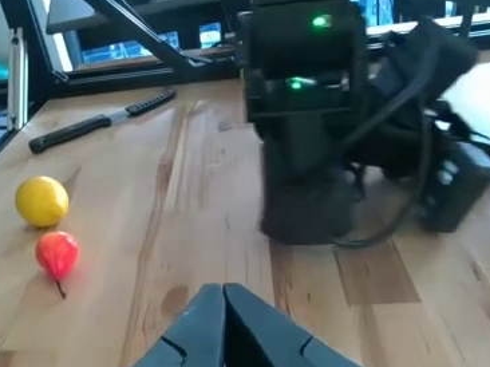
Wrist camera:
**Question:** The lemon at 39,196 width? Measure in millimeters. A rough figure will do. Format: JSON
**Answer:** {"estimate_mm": 45}

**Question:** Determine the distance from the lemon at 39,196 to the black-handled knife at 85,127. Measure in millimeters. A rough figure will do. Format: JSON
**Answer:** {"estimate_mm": 201}

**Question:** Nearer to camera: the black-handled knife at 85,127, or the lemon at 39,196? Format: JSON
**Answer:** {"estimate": "lemon"}

